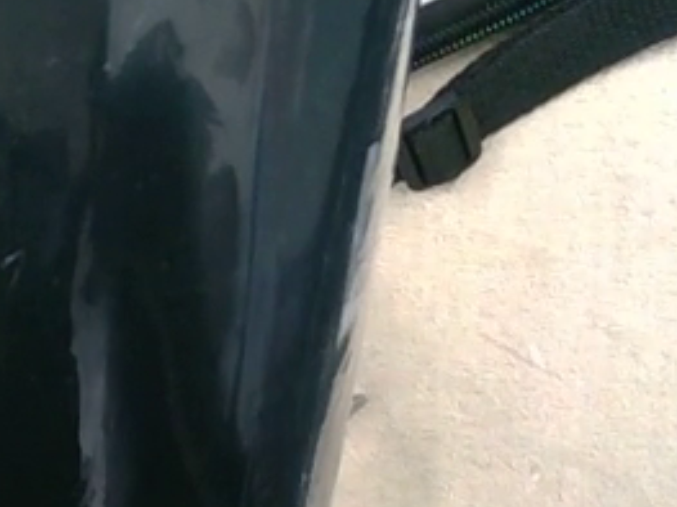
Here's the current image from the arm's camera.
The surface at [595, 482] lies at roughly 26.7 cm from the camera.
Between the surface at [222, 42] and the surface at [624, 392], the object deeper in the scene is the surface at [624, 392].
Given the surface at [168, 217] and the surface at [528, 485], the farther one from the lens is the surface at [528, 485].
The surface at [32, 173] lies at roughly 6.0 cm from the camera.
Taking depth into account, the surface at [595, 482] and the surface at [222, 42] are 22.2 cm apart.
